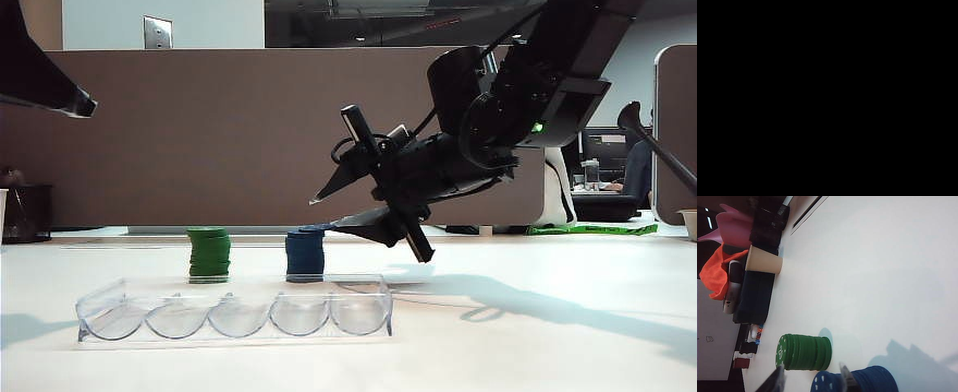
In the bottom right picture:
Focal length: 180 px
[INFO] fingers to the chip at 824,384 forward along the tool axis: 1cm
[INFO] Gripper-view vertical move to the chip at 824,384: Down
